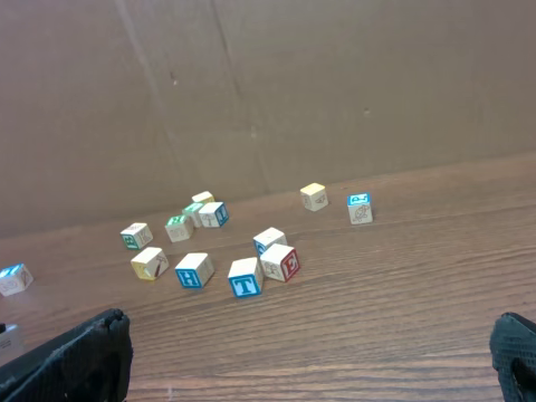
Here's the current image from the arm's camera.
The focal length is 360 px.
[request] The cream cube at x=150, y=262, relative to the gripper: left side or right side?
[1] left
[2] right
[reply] 1
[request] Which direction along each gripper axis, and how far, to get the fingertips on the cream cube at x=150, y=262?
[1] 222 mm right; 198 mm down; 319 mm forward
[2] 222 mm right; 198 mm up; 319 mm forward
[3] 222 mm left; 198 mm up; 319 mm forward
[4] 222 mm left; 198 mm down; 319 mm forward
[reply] 4
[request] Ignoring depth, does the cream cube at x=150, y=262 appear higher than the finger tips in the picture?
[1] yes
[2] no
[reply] 1
